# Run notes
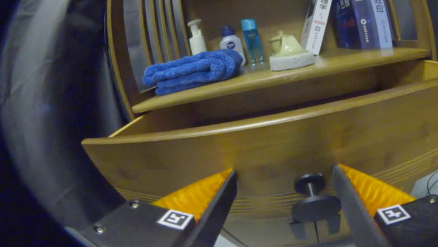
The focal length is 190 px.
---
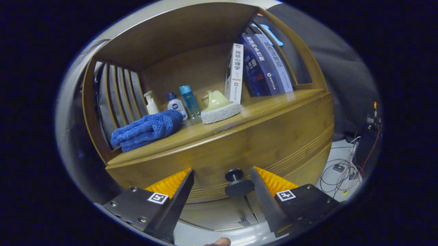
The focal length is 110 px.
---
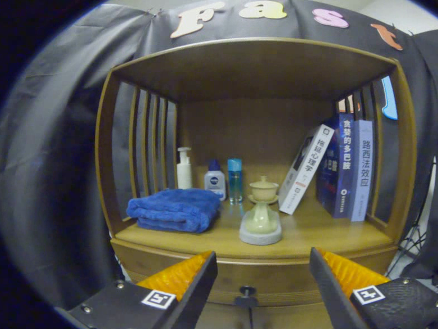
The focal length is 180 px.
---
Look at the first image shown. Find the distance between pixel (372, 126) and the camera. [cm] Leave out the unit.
11.3
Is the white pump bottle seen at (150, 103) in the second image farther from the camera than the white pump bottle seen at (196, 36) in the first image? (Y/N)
N
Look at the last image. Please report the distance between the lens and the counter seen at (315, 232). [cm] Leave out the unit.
28.3
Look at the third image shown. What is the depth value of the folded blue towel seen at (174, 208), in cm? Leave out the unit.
33.6
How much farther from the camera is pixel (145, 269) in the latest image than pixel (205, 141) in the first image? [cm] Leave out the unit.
13.0
